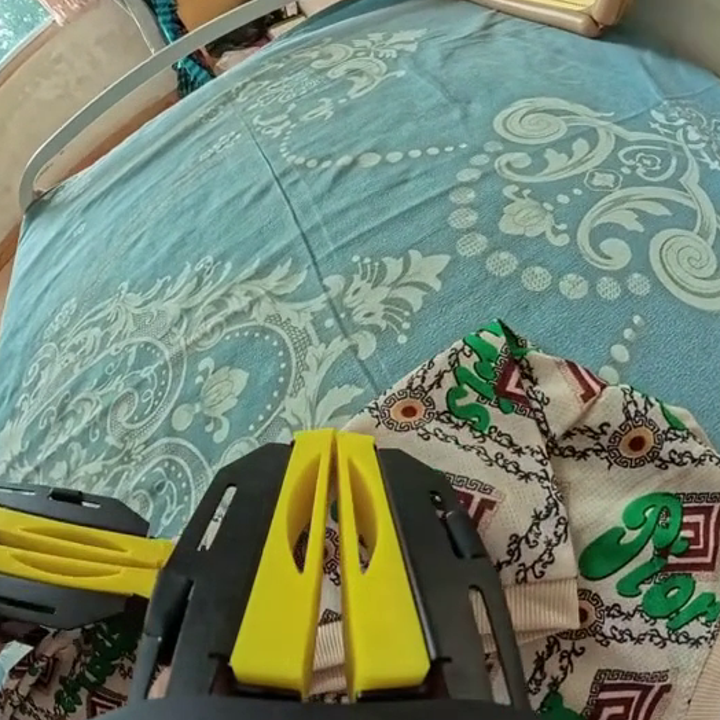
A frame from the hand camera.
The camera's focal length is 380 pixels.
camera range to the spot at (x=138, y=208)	466 millimeters.
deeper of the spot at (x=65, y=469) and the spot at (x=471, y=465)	The spot at (x=65, y=469).
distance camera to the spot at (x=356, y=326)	269 millimeters.
